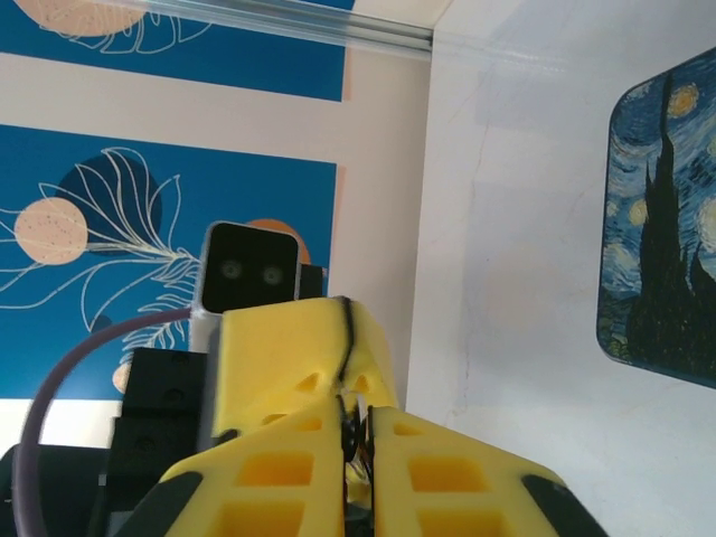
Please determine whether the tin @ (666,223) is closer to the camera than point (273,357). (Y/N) N
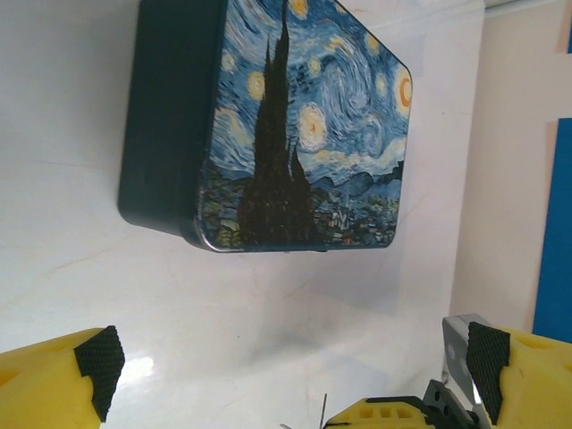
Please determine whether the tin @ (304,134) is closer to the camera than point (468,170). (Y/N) Y
